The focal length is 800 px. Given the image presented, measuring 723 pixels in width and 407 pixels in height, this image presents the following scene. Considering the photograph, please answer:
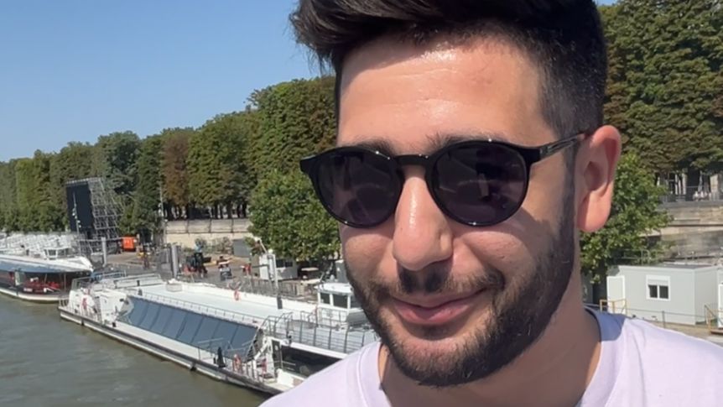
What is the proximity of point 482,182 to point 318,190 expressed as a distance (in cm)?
34

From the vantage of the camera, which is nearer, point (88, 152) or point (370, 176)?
point (370, 176)

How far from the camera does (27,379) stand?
70.3 feet

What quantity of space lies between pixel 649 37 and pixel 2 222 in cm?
6215

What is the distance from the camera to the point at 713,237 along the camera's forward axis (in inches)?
903

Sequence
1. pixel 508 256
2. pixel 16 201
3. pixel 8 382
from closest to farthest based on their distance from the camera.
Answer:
pixel 508 256 → pixel 8 382 → pixel 16 201

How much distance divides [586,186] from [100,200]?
53605mm

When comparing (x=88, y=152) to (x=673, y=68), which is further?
(x=88, y=152)

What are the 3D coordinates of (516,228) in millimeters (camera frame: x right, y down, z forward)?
(233, 38, 1204)

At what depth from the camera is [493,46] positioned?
1224 millimetres

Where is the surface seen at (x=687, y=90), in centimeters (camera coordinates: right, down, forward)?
(968, -336, 2372)

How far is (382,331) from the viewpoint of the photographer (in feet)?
4.15

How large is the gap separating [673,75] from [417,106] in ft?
81.6

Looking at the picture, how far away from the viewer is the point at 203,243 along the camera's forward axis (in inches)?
1805

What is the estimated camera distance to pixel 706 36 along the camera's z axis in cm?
2364

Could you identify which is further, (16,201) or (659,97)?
(16,201)

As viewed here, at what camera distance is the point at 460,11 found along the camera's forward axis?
122 centimetres

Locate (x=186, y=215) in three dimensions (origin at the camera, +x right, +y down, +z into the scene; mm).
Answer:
(-11729, 788, 53562)

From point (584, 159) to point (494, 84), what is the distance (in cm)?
24

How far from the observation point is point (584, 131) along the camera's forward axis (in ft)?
4.35

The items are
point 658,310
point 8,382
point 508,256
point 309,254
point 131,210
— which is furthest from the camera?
point 131,210

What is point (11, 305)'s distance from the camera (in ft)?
124

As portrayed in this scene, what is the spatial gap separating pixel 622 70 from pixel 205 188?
26.0m
